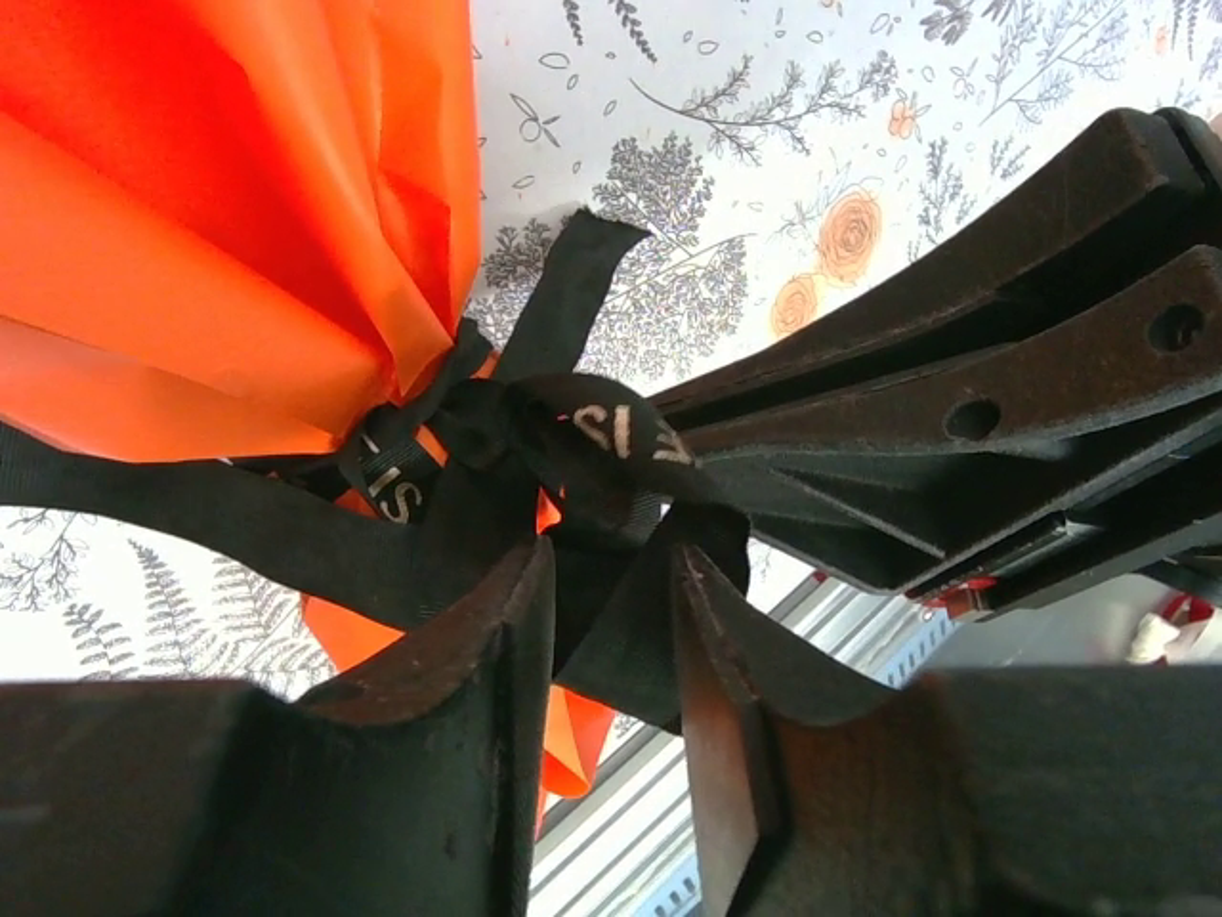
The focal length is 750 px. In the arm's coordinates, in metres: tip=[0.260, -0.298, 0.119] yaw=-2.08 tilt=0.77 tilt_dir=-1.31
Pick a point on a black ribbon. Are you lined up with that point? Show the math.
Black ribbon: at (592, 430)
Going straight down, the gripper lands at: (544, 508)
Offset right in the picture ≈ -0.002 m
Offset up in the picture ≈ 0.025 m
Picture right, in the arm's axes = (cos(yaw), sin(yaw)) = (cos(-2.08), sin(-2.08)) = (-0.487, -0.873)
Picture up, in the arm's axes = (-sin(yaw), cos(yaw)) = (0.873, -0.487)
Move = offset right * picture right + offset up * picture up = -0.002 * (-0.487, -0.873) + 0.025 * (0.873, -0.487) = (0.023, -0.010) m
New position = tip + move = (0.260, -0.298) + (0.023, -0.010) = (0.283, -0.308) m
Length of the move = sqrt(0.023^2 + (-0.010)^2) = 0.025 m
Lined up (within 0.02 m)? 0.025 >= 0.02, so no
